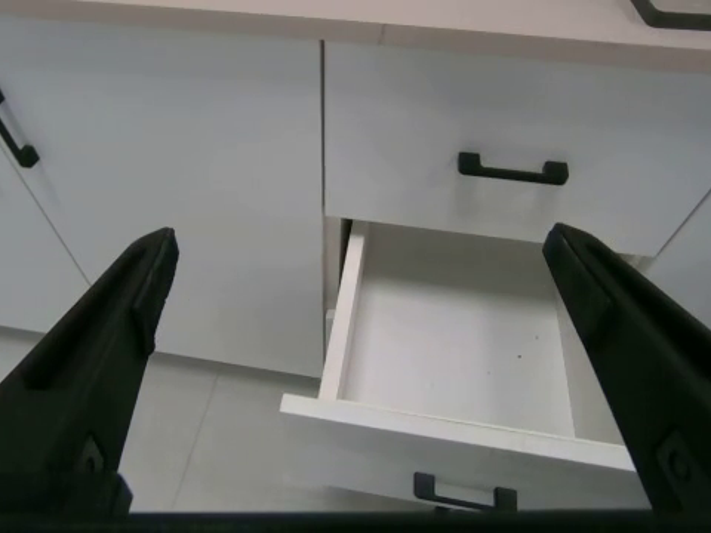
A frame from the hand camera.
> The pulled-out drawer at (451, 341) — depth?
It's roughly 68.5 centimetres from the lens.
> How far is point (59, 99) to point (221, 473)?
About 67.4 centimetres, straight-line.
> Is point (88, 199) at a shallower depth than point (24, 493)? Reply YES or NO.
NO.
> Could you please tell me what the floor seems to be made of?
Pale tiles
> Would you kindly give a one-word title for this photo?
Drawers
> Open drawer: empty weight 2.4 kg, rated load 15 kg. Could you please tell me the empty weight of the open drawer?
2.4 kg
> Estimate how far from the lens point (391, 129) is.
About 47.9 centimetres.
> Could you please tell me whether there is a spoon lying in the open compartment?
No, there isn't one.
